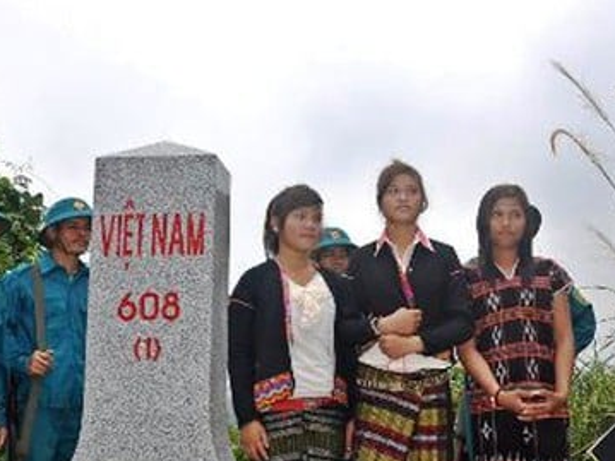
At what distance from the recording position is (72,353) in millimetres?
4725

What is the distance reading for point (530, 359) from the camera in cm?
444

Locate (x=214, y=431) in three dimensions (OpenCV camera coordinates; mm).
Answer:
(-362, 784, 4438)

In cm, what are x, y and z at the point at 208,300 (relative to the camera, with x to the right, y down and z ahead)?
(-39, 28, 445)

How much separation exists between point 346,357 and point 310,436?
361 millimetres

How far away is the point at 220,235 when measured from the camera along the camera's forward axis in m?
4.59

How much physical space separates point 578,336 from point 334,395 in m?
1.07

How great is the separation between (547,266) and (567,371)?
1.44ft

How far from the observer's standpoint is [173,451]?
172 inches

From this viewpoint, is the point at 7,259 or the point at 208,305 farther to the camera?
the point at 7,259

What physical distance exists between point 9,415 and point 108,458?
0.55 meters

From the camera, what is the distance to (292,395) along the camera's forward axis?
14.3ft

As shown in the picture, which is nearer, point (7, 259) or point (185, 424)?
point (185, 424)

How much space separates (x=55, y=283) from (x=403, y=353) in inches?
60.1

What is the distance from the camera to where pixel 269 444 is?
438 centimetres

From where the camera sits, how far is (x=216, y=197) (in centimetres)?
454

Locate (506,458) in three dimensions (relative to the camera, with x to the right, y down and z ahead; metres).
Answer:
(0.77, 0.89, 4.38)

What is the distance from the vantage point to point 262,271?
15.1 ft

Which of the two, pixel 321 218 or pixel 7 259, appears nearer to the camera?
pixel 321 218

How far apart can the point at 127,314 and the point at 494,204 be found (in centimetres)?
155

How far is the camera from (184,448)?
4367 millimetres
